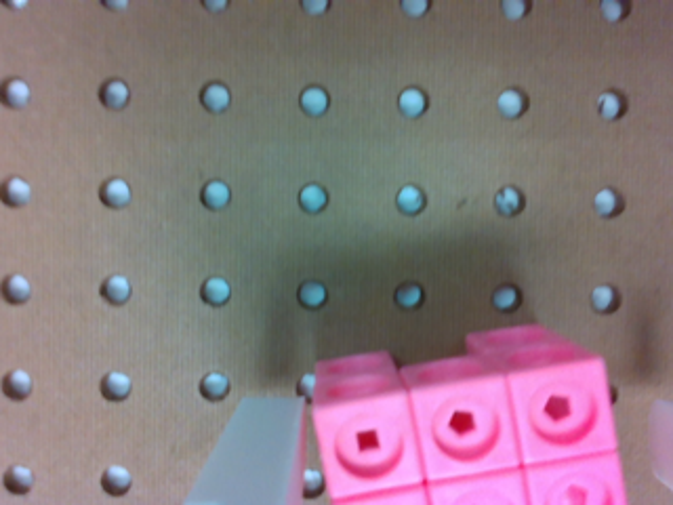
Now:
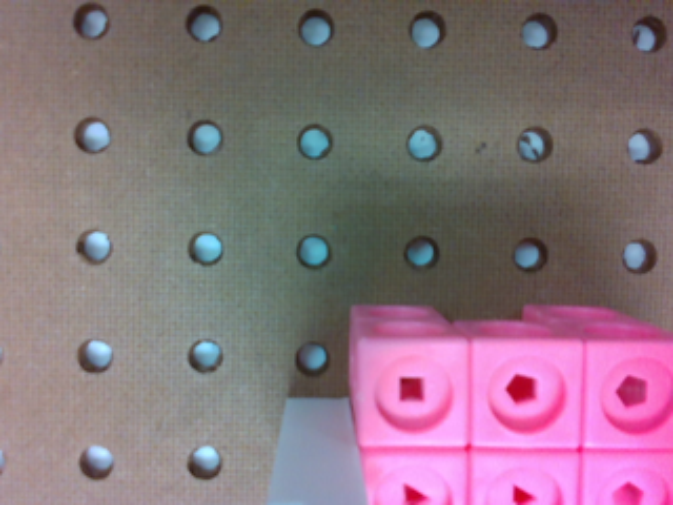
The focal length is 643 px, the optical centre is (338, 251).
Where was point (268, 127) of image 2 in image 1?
[271, 185]
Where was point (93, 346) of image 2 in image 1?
[114, 377]
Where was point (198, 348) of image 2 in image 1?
[208, 379]
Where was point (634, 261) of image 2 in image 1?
[601, 303]
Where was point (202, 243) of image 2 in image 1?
[212, 286]
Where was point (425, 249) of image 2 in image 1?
[413, 292]
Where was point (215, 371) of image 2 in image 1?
[223, 400]
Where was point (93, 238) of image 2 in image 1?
[114, 282]
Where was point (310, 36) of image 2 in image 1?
[309, 107]
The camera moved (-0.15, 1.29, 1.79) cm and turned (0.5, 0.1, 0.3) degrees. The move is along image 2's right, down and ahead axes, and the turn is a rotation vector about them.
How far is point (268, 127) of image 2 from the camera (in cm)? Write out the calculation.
Match in image 1: (271, 185)
Lens distortion: small
With the camera's turn undone = (271, 185) rotated by (-0.5, -0.1, -0.3) degrees = (270, 191)
Parallax in y = 191 - 127 = 64 px
Pixels from centre = 191 - 251 = -60 px
Depth = (focal length * move down - pixels from centre * move ahead) / parallax = (643 * 1.29 - (-60) * 1.79) / 64 = (829.47 - (-107.4)) / 64 = 936.87 / 64 = 14.6 cm
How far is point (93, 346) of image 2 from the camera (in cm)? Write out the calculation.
Match in image 1: (114, 377)
Lens distortion: small
With the camera's turn undone = (114, 377) rotated by (-0.5, -0.1, -0.3) degrees = (113, 384)
Parallax in y = 384 - 346 = 38 px
Pixels from centre = 384 - 251 = 133 px
Depth = (focal length * move down - pixels from centre * move ahead) / parallax = (643 * 1.29 - 133 * 1.79) / 38 = (829.47 - 238.07) / 38 = 591.4 / 38 = 15.6 cm
